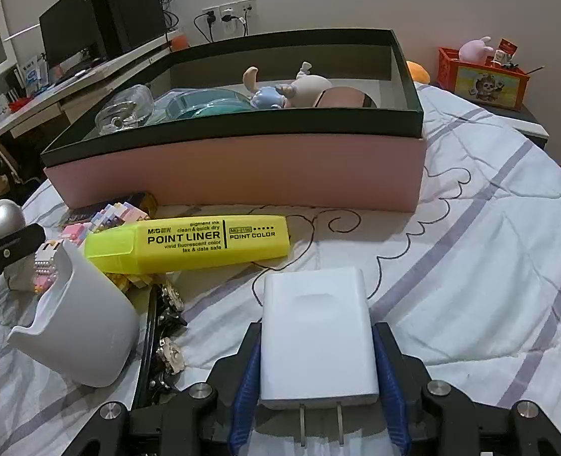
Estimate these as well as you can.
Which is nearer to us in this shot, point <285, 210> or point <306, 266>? point <306, 266>
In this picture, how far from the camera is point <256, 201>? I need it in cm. 17.7cm
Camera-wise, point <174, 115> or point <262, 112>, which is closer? point <262, 112>
